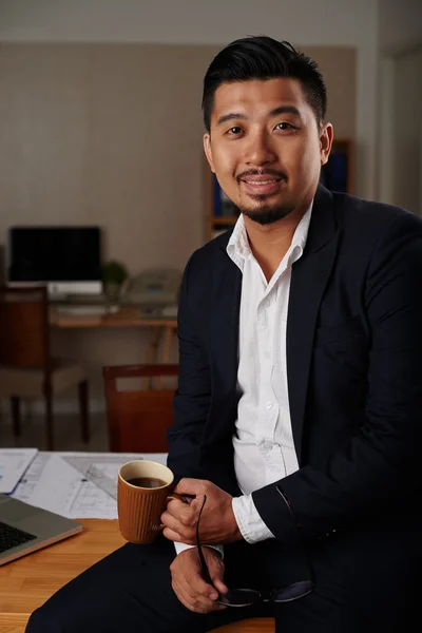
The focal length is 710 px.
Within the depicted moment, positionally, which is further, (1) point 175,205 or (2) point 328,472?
(1) point 175,205

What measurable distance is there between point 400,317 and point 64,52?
4.43m

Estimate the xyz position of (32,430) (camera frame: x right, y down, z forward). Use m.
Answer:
(-1.21, 0.78, 4.84)

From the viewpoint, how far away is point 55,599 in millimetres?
1151

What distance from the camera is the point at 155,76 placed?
5047 millimetres

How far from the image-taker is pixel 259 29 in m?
5.02

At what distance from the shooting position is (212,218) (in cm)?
502

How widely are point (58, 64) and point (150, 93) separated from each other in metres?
0.67

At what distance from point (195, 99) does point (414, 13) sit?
163cm

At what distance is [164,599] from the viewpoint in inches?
48.6

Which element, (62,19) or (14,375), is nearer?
(14,375)

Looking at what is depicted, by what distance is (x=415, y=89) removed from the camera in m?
4.96

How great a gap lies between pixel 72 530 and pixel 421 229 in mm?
833

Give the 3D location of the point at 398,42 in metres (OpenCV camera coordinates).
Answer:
(1.32, -1.92, 5.02)

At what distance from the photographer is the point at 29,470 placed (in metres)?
1.61

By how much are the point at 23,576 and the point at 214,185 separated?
13.5ft

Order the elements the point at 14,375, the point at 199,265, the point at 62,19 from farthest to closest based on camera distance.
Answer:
the point at 62,19, the point at 14,375, the point at 199,265

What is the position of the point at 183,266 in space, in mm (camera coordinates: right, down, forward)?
(-204, -366, 5207)

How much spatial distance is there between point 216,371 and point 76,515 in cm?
39

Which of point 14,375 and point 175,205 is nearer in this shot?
point 14,375

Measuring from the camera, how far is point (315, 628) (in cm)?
115

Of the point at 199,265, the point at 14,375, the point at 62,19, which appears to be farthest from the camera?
the point at 62,19

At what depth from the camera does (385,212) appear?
4.27 feet
